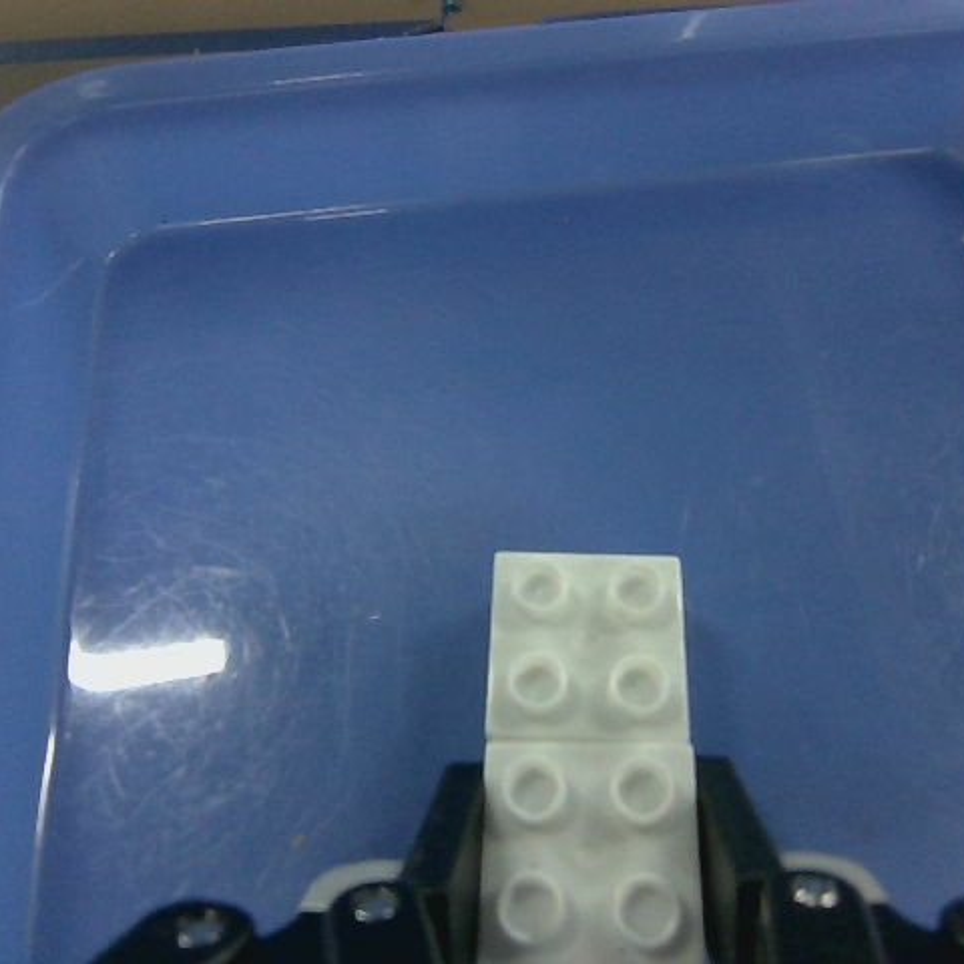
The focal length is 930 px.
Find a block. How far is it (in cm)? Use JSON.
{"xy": [587, 627], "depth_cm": 15.2}
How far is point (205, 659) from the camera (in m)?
0.173
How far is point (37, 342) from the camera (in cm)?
20.1
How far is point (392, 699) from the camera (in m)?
0.169
